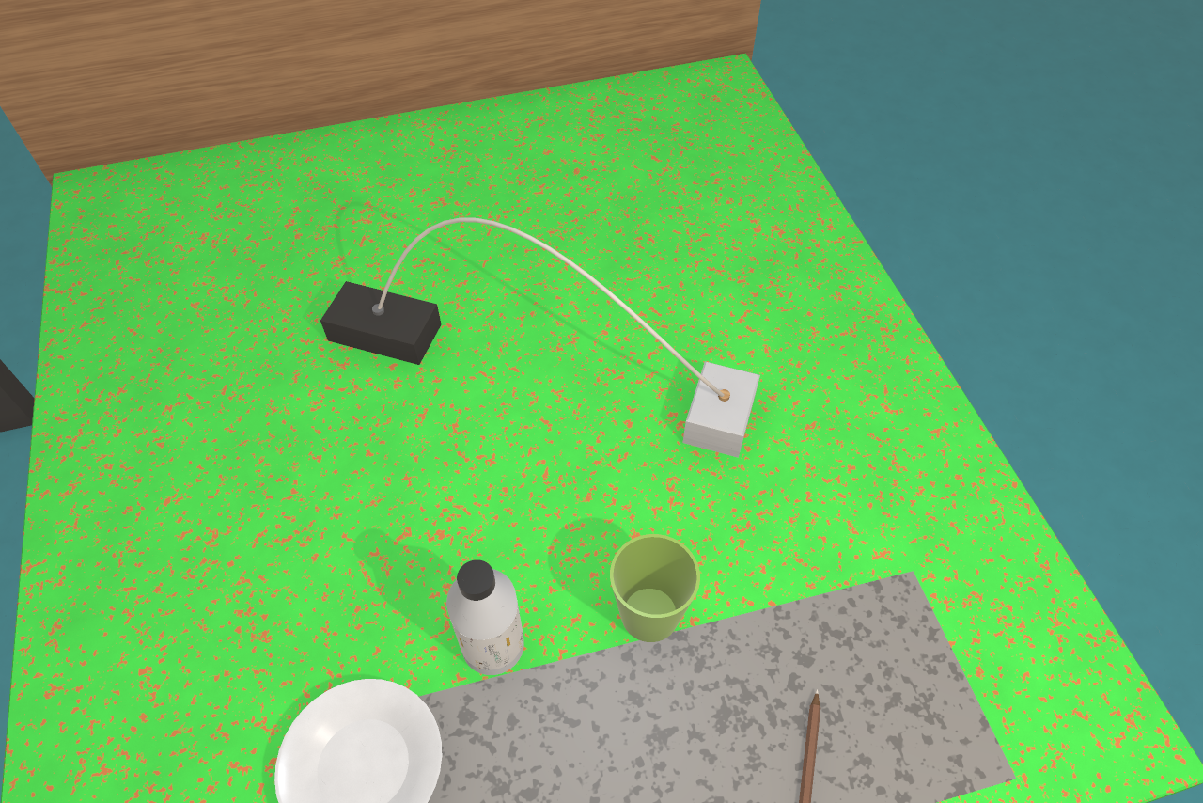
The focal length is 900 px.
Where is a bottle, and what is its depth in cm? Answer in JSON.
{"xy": [486, 618], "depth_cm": 74.4}
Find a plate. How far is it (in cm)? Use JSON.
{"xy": [361, 747], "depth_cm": 79.5}
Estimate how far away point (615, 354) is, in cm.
105.4
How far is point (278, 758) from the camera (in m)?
0.774
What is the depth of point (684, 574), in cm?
83.0
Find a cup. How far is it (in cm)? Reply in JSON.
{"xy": [653, 585], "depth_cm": 87.7}
